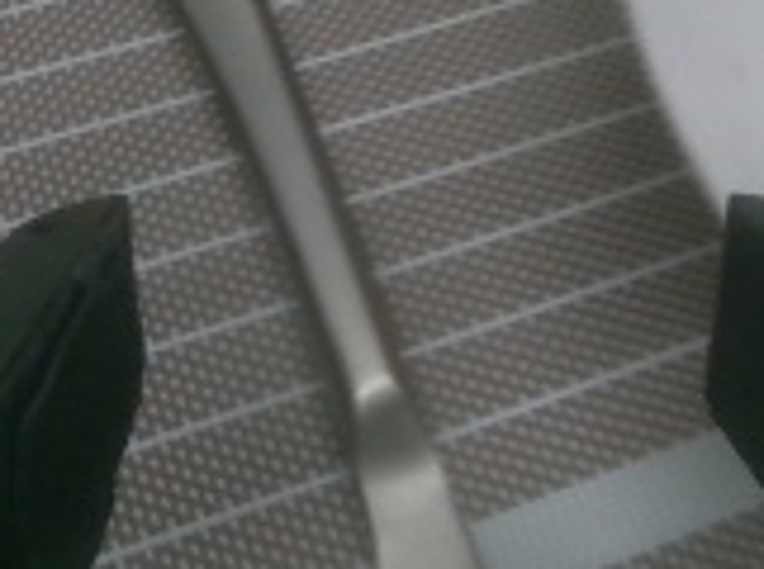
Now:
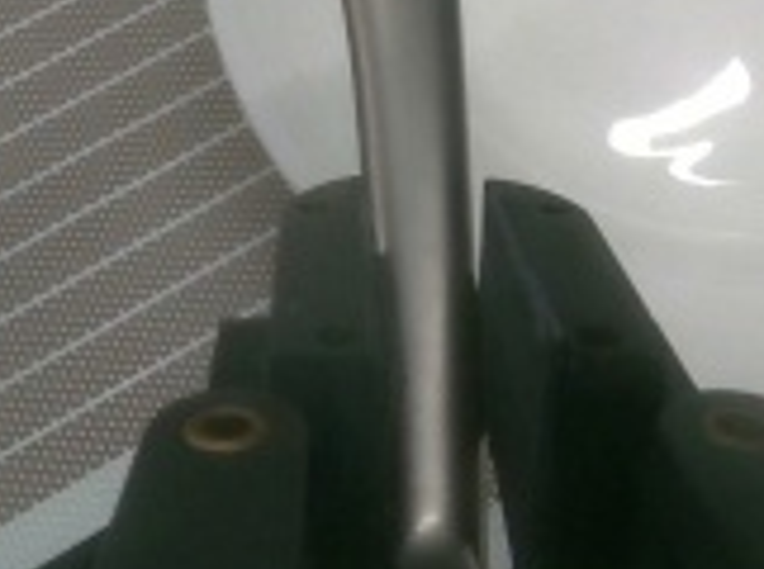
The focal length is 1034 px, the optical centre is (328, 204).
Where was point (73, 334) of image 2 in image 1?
[304, 372]
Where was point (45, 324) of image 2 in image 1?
[266, 350]
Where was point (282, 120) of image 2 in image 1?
[714, 128]
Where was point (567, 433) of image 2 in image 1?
on the gripper
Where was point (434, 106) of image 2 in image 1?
moved
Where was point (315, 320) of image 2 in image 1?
on the gripper
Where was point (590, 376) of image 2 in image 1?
on the gripper
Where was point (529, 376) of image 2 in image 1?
on the gripper
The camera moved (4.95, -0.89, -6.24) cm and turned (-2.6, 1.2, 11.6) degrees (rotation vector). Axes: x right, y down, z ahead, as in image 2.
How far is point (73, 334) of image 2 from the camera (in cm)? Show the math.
In image 1: (304, 372)
Lens distortion: small
With the camera's turn undone = (304, 372) rotated by (2.6, -1.2, -11.6) degrees = (312, 328)
Disparity in x = 312 − 73 = 239 px
Pixels from centre = 312 − 328 = -16 px
Depth = (focal length × move right − pixels from centre × move ahead) ÷ disparity = (1034 × 4.95 − (-16) × (-6.24)) ÷ 239 = (5118.3 − 99.84) ÷ 239 = 5018.46 ÷ 239 = 21.0 cm
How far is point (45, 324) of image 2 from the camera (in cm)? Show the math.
In image 1: (266, 350)
Lens distortion: small
With the camera's turn undone = (266, 350) rotated by (2.6, -1.2, -11.6) degrees = (271, 314)
Disparity in x = 271 − 45 = 226 px
Pixels from centre = 271 − 328 = -57 px
Depth = (focal length × move right − pixels from centre × move ahead) ÷ disparity = (1034 × 4.95 − (-57) × (-6.24)) ÷ 226 = (5118.3 − 355.68) ÷ 226 = 4762.62 ÷ 226 = 21.1 cm
